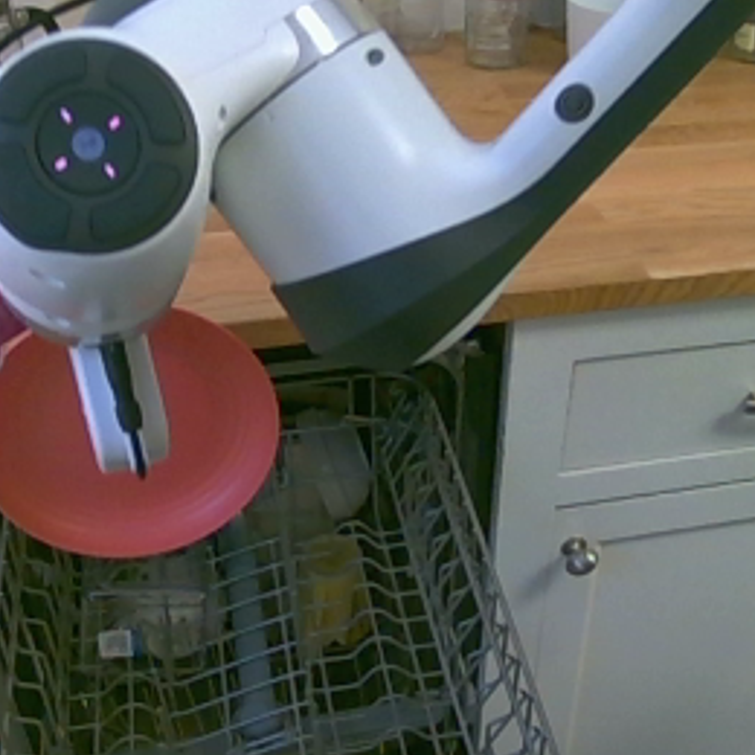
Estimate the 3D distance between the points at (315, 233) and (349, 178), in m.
0.024
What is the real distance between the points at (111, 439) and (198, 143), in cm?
20.3
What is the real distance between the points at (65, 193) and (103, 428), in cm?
18.7
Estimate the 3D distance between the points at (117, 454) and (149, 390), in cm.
3.7
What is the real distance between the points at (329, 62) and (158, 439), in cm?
21.1
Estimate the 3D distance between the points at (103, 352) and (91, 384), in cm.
2.1
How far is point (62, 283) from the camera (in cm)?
39.0
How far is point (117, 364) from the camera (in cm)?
51.6
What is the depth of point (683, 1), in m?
0.396
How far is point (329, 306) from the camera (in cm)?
43.4
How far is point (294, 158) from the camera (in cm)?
41.6
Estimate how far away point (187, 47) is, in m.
0.379
